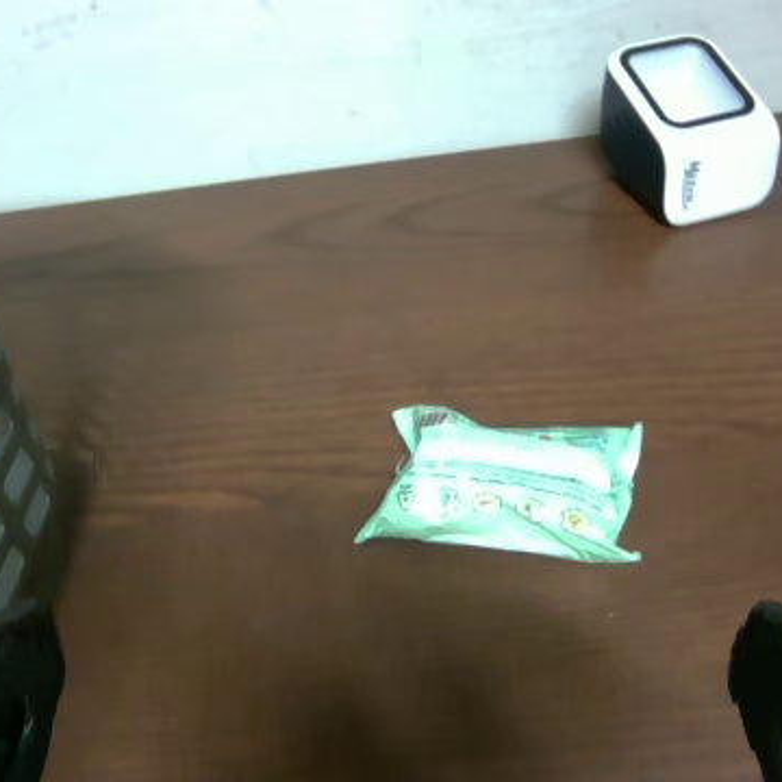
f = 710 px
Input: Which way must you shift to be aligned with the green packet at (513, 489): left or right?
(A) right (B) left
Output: A
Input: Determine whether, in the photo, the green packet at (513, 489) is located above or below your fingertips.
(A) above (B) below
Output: A
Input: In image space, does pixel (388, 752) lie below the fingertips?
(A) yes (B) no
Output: A
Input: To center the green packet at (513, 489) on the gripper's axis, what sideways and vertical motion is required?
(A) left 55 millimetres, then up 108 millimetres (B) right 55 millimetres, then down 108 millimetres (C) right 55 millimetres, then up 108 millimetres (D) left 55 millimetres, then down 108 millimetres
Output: B
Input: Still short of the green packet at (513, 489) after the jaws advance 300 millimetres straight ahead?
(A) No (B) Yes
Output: A
